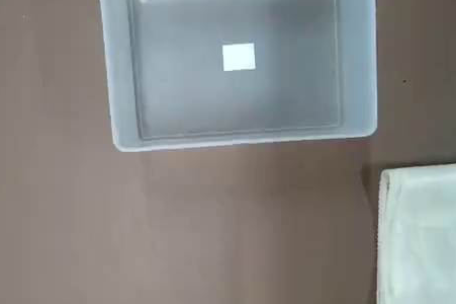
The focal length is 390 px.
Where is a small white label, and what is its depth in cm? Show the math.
Location: (238, 55)
Endpoints: (224, 58), (254, 56)
Apparent span = √((254 − 224)² + (58 − 56)²) = 30 px
True span ≈ 4.3 cm
Distance = focal length × true span / apparent span = 390 × 4.3 / 30 = 55.9 cm
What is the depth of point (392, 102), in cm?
56.8
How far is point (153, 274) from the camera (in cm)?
60.1
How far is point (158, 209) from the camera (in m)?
0.59
